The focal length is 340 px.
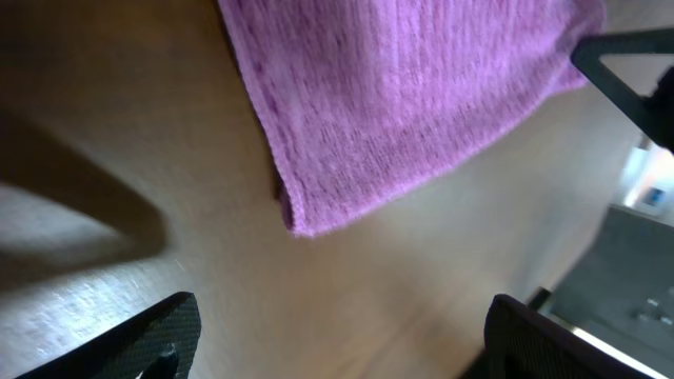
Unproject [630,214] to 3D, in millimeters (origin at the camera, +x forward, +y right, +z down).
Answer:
(2624, 2256, 187)

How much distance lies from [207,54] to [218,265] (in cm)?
6.9

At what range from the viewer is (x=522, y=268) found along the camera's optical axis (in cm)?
44.1

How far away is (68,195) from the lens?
82 mm

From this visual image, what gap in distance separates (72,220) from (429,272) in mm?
210

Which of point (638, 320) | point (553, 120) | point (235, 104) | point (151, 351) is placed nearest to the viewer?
point (151, 351)

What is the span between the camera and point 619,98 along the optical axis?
0.21 m

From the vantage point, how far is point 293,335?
0.531 ft

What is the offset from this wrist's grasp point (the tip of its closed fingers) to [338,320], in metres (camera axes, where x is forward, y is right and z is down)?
(0.090, 0.000, 0.037)

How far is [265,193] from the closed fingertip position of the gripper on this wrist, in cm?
4.8

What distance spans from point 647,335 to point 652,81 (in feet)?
10.05

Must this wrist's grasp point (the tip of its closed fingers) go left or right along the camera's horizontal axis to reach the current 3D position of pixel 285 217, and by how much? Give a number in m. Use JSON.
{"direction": "left", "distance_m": 0.019}

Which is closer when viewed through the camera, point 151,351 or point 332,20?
point 151,351

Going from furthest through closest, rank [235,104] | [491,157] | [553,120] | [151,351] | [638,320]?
[638,320] > [553,120] > [491,157] > [235,104] > [151,351]

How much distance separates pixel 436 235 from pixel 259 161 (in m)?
0.15

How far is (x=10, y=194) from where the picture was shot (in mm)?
75

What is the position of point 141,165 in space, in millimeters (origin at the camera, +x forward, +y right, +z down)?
(90, -52, -6)

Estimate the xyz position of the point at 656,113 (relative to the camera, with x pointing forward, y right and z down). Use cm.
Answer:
(20.1, 18.8, -4.6)

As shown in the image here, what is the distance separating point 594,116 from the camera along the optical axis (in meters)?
0.40

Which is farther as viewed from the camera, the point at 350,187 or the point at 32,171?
the point at 350,187

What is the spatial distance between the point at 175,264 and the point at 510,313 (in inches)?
3.81

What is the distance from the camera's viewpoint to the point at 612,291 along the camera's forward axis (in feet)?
9.01

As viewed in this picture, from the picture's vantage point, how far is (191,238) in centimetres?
10.7

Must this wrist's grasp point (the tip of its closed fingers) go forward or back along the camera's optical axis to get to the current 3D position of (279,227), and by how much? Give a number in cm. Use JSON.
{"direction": "forward", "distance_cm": 3.5}

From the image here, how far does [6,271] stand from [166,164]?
4.2 cm

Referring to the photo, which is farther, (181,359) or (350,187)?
(350,187)

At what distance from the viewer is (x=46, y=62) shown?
70 mm
